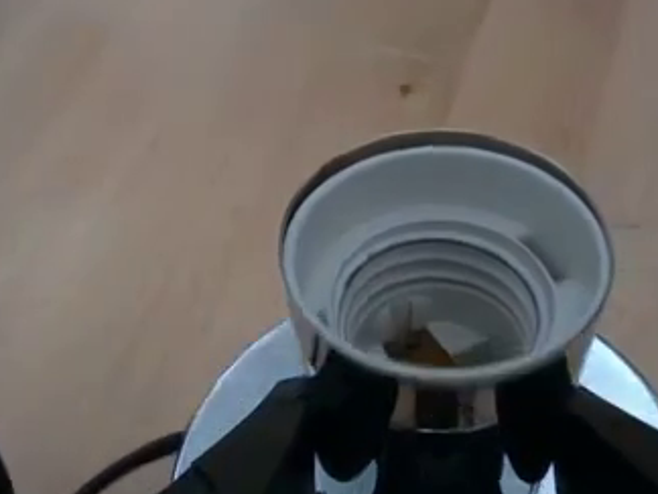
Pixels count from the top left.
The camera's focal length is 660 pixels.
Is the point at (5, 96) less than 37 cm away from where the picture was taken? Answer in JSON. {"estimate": true}
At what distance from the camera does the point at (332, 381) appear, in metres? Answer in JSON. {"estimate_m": 0.084}
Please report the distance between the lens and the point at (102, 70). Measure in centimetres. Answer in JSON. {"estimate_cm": 24.1}
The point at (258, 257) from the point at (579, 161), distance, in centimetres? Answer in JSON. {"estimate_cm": 9.6}
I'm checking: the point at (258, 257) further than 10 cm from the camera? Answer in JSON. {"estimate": true}
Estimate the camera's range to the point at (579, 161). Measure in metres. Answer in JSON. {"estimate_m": 0.187}
